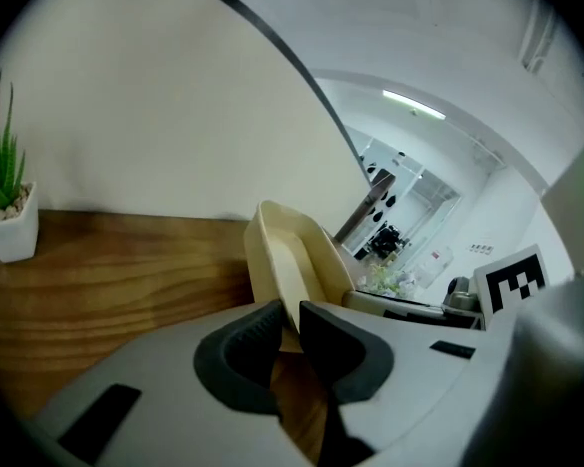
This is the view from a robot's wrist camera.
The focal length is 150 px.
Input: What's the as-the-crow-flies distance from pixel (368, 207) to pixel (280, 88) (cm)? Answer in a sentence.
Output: Taking depth into account, pixel (368, 207) and pixel (280, 88) are 127.5 centimetres apart.
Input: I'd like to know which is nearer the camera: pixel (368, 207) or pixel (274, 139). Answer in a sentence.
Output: Of pixel (368, 207) and pixel (274, 139), nearest the camera position is pixel (274, 139).
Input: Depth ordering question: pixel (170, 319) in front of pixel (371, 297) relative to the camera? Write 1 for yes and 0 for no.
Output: 1
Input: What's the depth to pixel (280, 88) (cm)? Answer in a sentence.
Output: Measured from the camera, pixel (280, 88) is 14.8 centimetres away.
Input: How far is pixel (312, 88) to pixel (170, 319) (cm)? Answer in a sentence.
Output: The Euclidean distance from pixel (312, 88) to pixel (170, 319) measures 32.5 centimetres.
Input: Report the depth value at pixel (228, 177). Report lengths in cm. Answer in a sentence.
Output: The estimated depth of pixel (228, 177) from the camera is 19.6 centimetres.
